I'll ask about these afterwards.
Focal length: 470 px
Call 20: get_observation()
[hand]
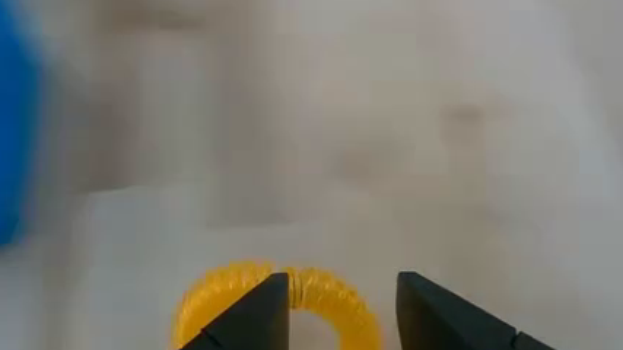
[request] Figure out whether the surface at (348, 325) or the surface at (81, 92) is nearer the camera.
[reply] The surface at (348, 325).
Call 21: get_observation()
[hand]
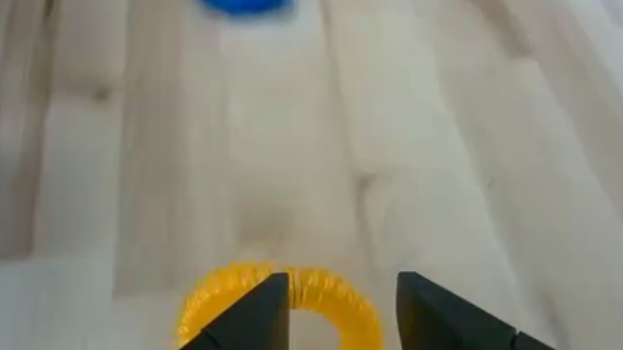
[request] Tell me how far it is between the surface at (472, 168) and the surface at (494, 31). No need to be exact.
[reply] Roughly 8 cm.
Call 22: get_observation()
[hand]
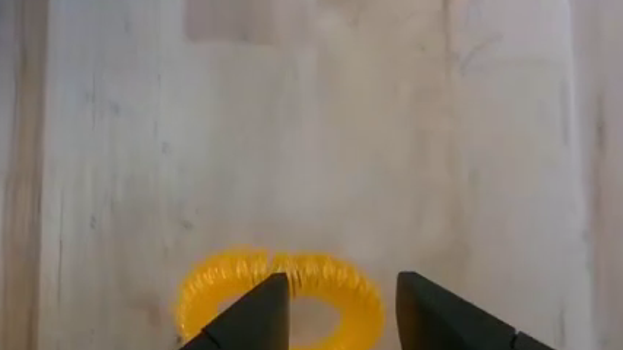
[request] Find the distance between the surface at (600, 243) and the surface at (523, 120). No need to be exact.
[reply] Roughly 5 cm.
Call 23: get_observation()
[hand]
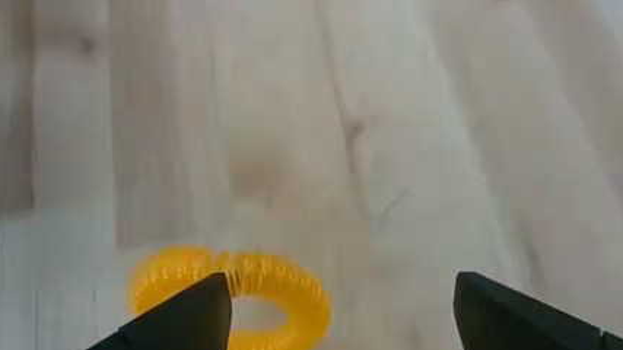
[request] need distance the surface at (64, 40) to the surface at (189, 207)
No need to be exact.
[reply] Roughly 10 cm.
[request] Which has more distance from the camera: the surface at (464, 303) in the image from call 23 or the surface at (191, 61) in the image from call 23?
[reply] The surface at (191, 61) in the image from call 23.
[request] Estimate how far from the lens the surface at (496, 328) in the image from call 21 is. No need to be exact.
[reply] Roughly 7 cm.
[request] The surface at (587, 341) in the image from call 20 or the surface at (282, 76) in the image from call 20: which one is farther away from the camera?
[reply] The surface at (282, 76) in the image from call 20.
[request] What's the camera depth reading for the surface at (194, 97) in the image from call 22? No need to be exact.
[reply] Roughly 15 cm.
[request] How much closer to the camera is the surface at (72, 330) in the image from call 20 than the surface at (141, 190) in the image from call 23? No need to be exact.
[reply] 3 cm.
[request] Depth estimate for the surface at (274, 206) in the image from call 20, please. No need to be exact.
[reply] Roughly 15 cm.
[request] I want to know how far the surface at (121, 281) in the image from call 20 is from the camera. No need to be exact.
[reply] Roughly 15 cm.
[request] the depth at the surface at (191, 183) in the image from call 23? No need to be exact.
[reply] Roughly 17 cm.
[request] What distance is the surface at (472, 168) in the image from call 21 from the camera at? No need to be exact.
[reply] Roughly 18 cm.
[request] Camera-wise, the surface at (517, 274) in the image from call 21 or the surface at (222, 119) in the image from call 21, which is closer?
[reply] The surface at (517, 274) in the image from call 21.
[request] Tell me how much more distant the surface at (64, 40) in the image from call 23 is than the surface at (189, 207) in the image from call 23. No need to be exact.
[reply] Roughly 3 cm.
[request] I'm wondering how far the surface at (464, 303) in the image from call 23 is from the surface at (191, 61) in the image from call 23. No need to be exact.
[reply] Roughly 15 cm.
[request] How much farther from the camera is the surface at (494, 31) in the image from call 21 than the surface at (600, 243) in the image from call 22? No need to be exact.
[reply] 6 cm.
